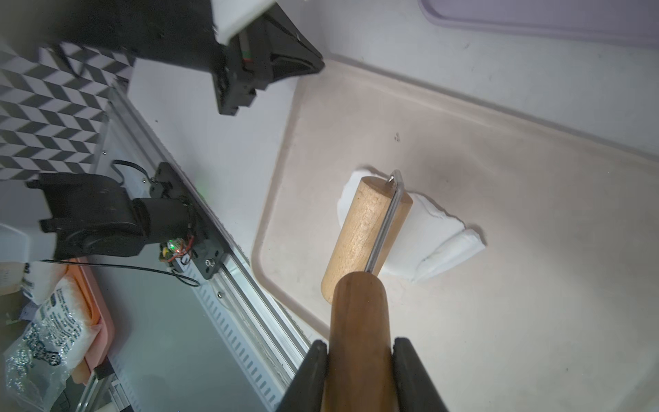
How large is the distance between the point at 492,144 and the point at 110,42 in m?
0.29

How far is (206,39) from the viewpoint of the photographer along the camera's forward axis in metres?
0.17

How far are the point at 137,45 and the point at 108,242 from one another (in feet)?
0.76

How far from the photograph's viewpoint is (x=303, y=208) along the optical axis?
28.8cm

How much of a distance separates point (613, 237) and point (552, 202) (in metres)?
0.04

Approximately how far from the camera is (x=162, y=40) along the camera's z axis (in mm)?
164

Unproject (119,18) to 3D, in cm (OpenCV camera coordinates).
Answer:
(-13.9, -11.5, 14.6)

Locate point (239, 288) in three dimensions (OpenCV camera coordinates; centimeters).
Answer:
(-15.3, 10.5, 34.8)

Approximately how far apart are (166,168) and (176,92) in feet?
0.39

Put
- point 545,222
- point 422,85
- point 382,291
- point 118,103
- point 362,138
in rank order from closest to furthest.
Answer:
point 382,291 → point 545,222 → point 422,85 → point 362,138 → point 118,103

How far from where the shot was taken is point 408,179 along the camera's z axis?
231mm

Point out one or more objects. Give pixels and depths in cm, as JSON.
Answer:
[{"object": "dough", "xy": [435, 243], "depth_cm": 22.5}, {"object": "roller", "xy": [363, 232], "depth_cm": 15.8}]

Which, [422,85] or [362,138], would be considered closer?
[422,85]

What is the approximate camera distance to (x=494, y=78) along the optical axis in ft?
0.65

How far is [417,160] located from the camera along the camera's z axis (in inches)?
8.93

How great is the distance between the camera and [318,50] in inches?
10.36

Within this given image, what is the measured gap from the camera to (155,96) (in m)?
0.41

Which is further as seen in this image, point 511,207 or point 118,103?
point 118,103
